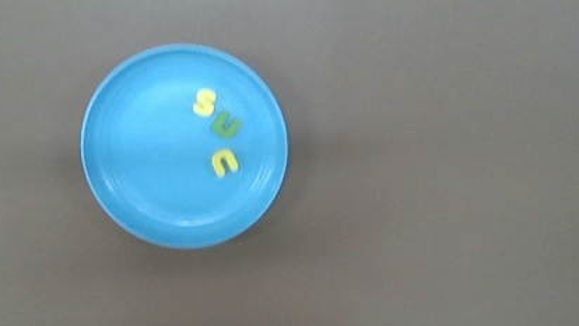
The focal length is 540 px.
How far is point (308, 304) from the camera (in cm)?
59.4
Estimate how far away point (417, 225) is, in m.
0.571
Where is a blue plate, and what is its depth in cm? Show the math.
Pixel: (183, 126)
Opposite edges: (81, 146), (287, 146)
Span in the image = 287 - 81 = 206 px
True span: about 19.5 cm
Distance = focal length * true span / span in the image = 540 * 19.5 / 206 = 51.1 cm
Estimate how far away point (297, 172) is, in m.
0.550
